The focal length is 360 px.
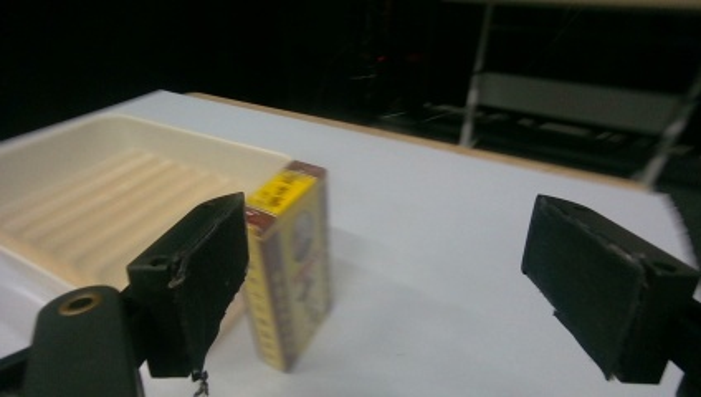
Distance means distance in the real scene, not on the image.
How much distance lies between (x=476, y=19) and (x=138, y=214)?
172.6cm

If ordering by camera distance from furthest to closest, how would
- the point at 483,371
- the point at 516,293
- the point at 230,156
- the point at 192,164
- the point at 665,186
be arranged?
the point at 665,186, the point at 192,164, the point at 230,156, the point at 516,293, the point at 483,371

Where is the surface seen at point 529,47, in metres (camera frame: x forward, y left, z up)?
(1.604, -0.809, 0.678)

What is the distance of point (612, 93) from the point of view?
1.392 meters

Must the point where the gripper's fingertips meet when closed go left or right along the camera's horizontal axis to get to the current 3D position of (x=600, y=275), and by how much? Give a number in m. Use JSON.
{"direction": "right", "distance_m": 0.042}

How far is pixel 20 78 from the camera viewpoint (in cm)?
86.4

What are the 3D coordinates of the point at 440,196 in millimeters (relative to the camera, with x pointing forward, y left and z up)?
(392, -99, 2)

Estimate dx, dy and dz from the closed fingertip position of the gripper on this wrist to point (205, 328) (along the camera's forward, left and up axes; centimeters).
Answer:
(-3.8, 3.9, -2.0)

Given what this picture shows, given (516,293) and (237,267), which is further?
(516,293)

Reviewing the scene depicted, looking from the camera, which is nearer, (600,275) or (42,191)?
(600,275)

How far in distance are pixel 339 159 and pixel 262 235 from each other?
0.310 meters

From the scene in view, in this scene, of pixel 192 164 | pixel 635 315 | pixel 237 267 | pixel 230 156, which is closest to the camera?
pixel 635 315

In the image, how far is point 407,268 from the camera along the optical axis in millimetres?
305

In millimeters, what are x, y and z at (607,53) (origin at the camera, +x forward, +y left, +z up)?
(1493, -1080, 605)

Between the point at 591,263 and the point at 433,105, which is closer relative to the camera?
the point at 591,263

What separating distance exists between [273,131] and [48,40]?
0.790 metres

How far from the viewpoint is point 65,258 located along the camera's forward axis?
0.804 feet

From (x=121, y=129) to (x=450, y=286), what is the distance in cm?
34.1

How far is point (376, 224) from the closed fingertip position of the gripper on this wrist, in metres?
0.245

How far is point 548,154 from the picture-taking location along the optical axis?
178.6 cm

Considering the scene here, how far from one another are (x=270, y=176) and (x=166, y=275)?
0.773 feet

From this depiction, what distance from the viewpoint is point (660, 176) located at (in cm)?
164.3

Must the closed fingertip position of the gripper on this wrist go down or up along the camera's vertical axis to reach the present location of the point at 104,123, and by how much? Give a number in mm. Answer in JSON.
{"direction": "up", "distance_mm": 79}

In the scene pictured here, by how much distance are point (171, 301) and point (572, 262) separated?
3.28 inches

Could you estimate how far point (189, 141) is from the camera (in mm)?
320

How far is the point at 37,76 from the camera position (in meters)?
0.890

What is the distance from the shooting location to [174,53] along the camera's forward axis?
1221 millimetres
